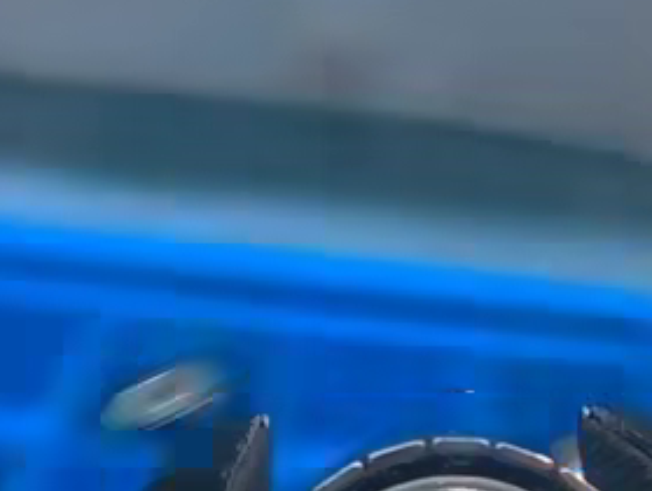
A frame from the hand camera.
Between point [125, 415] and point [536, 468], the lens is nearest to point [536, 468].
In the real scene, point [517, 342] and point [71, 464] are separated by 12.5 centimetres, point to point.
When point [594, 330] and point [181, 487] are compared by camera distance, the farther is point [594, 330].
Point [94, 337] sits 25.1 centimetres from the camera.
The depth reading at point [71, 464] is 20.6 centimetres.
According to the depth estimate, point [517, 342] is 25.7 centimetres from the camera.
